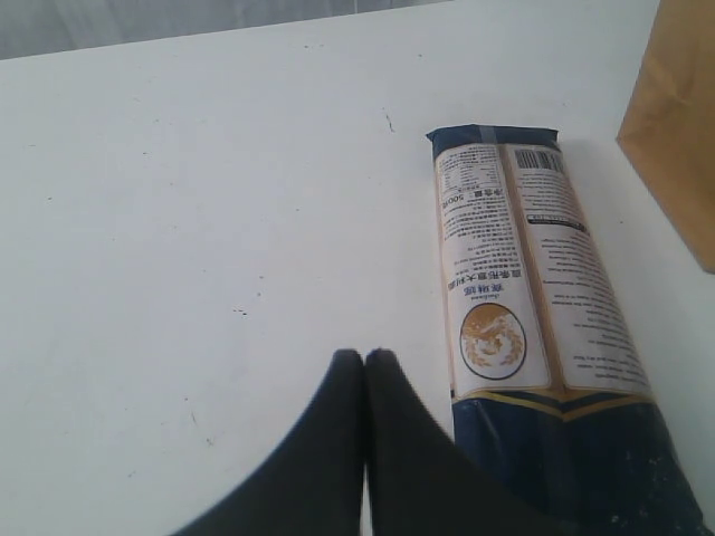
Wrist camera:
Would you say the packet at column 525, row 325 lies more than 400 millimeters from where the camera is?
No.
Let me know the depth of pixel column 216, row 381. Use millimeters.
Roughly 299 millimeters.
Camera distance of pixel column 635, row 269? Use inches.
12.8 inches or so.
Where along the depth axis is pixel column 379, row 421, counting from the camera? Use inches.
Maybe 3.4 inches.
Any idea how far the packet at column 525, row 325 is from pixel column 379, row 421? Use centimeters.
~18.4 centimeters
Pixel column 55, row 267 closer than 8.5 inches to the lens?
No.
